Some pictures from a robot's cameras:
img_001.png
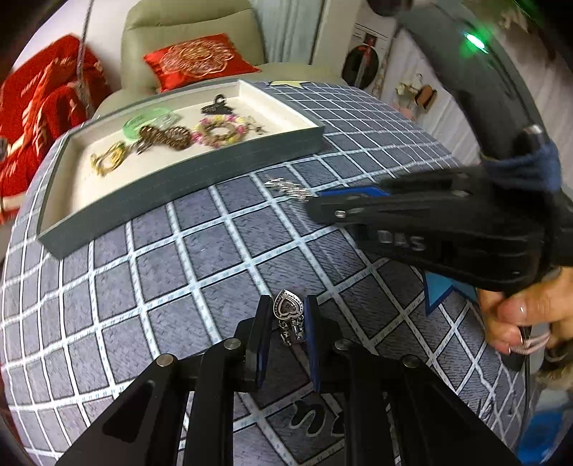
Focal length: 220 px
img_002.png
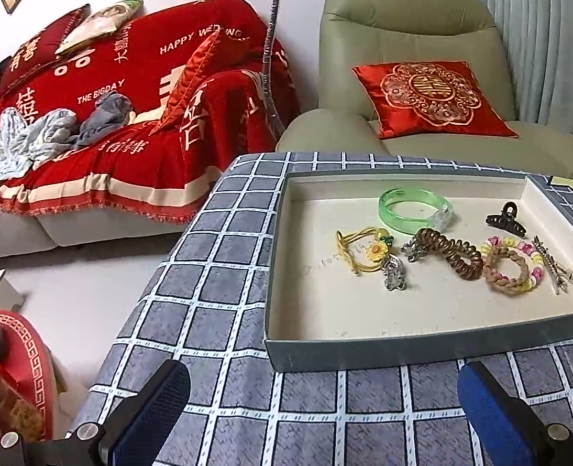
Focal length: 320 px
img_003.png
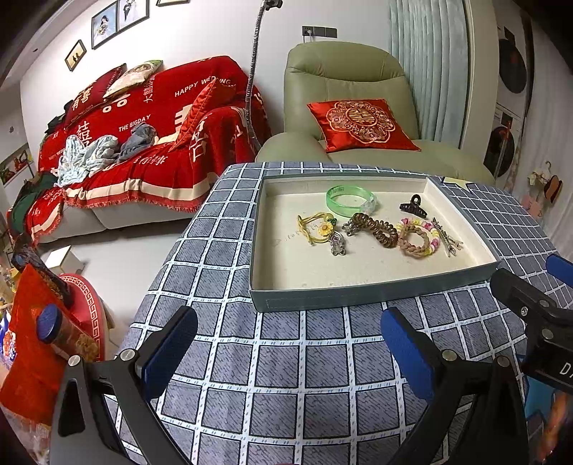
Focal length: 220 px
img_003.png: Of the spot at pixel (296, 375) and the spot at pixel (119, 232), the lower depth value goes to the spot at pixel (296, 375).
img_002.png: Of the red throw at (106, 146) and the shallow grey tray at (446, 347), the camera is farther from the red throw.
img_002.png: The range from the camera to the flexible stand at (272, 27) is 69.2 cm.
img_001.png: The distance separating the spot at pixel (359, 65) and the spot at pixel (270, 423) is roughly 196.5 cm.
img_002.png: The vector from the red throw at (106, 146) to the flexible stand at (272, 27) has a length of 69.2 cm.
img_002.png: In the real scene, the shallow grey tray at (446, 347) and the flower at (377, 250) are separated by 10.6 cm, point to point.
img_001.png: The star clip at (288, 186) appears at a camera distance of 19.0 cm.
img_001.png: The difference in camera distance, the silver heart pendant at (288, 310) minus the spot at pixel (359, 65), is -110.5 cm.
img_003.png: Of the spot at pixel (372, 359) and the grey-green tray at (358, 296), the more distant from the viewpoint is the grey-green tray at (358, 296).
